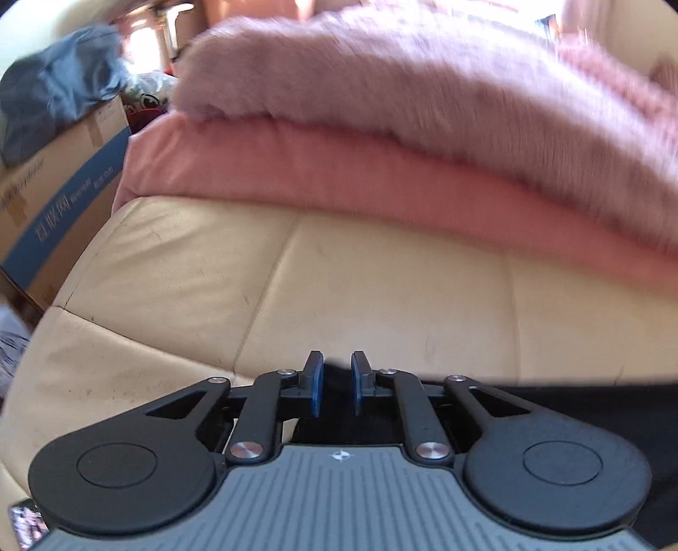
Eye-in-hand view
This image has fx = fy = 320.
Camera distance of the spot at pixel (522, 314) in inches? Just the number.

9.1

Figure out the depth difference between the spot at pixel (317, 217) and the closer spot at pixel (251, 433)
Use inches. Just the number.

8.7

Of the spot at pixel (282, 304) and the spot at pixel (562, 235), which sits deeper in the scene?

spot at pixel (562, 235)

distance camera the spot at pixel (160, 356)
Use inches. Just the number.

7.8

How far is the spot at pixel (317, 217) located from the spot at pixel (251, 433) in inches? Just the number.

9.5

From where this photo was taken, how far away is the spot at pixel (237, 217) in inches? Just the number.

11.2

